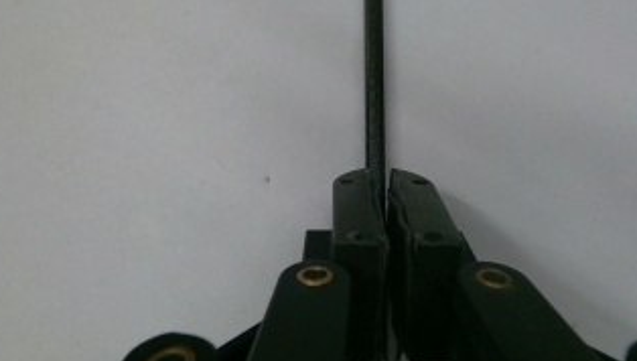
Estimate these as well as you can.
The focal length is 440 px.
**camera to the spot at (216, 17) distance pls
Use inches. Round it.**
5

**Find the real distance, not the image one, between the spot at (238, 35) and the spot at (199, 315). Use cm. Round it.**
8

